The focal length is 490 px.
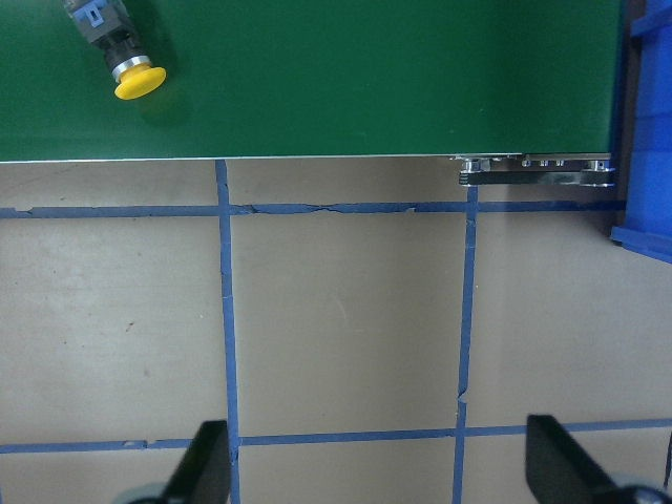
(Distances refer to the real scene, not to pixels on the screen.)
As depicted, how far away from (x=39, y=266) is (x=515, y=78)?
45.3cm

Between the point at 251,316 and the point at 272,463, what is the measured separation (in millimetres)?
163

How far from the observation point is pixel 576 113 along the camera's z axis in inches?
15.38

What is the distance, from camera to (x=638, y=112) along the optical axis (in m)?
0.46

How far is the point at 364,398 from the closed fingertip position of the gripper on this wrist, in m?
0.36

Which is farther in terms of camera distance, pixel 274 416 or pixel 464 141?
pixel 274 416

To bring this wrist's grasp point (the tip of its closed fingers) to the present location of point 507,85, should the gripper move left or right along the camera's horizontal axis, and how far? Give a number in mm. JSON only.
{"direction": "right", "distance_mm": 121}

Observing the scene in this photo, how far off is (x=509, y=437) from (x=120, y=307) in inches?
16.71

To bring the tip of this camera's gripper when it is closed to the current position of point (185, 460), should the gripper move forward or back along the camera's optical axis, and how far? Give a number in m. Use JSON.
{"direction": "back", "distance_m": 0.039}

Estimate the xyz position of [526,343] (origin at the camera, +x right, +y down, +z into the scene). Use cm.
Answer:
(19.5, 9.5, 50.5)

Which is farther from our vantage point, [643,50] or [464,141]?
[643,50]

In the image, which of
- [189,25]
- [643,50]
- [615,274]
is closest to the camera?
[189,25]

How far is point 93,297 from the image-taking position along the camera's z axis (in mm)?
469

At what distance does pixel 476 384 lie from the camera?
510mm

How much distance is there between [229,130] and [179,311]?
7.69 inches

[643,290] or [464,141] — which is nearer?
[464,141]

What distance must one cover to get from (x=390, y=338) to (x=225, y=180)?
0.737 ft

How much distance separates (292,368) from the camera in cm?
49.5

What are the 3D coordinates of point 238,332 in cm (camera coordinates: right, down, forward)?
(-9.8, 8.0, 48.4)

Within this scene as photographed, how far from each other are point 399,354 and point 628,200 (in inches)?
10.61

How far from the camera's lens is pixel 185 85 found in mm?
369

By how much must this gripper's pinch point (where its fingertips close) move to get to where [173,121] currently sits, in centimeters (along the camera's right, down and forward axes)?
(-13.7, -15.7, 21.2)

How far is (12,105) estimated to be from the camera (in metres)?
0.36

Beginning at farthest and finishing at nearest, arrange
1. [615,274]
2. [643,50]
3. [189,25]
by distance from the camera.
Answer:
[615,274]
[643,50]
[189,25]

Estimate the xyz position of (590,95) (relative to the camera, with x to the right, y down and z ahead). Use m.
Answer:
(0.201, -0.125, 0.388)

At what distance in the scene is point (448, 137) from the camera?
38.7 centimetres

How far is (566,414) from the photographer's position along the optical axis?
52.3cm
